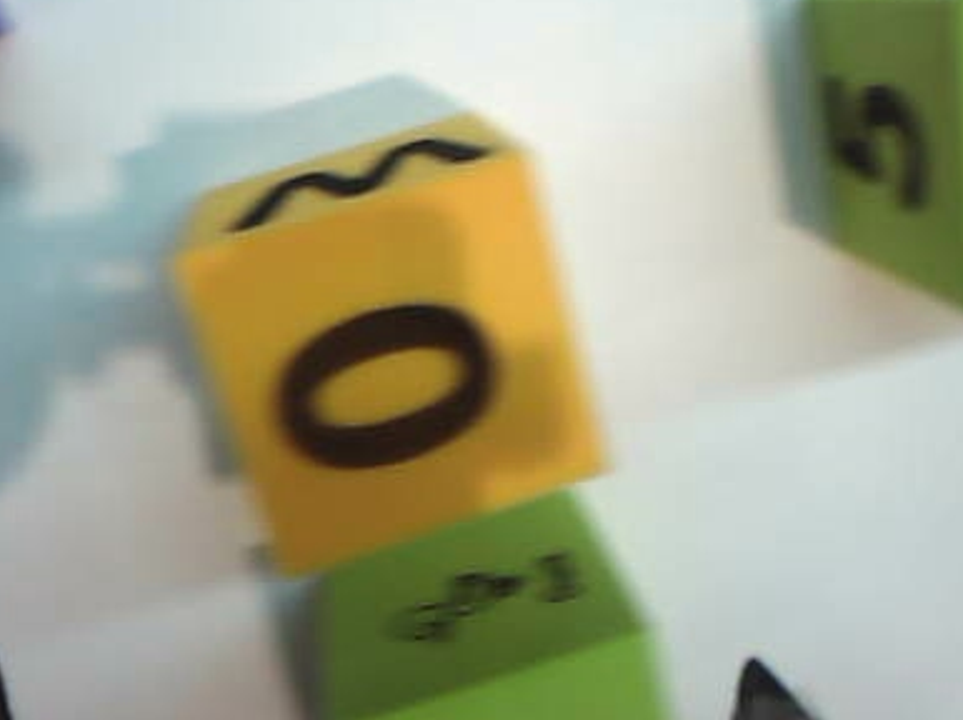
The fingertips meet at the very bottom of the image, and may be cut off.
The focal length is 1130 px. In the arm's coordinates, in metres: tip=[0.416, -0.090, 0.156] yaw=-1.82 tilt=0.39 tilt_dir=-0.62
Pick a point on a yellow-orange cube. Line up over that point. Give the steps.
Yellow-orange cube: pixel (391, 358)
Going straight down, the gripper lands at: (342, 448)
Gap right in the image: about 0.007 m
Gap up in the image: about 0.013 m
Image right, in the arm's axes = (cos(yaw), sin(yaw)) = (cos(-1.82), sin(-1.82)) = (-0.247, -0.969)
Image up, in the arm's axes = (-sin(yaw), cos(yaw)) = (0.969, -0.247)
Move = gap right * image right + gap up * image up = 0.007 * (-0.247, -0.969) + 0.013 * (0.969, -0.247) = (0.011, -0.010) m
Goal = tip + move = (0.416, -0.090) + (0.011, -0.010) = (0.427, -0.100) m
Distance to move = sqrt(0.011^2 + (-0.010)^2) = 0.015 m
Lined up already (within 0.02 m)? 0.015 < 0.02, so yes
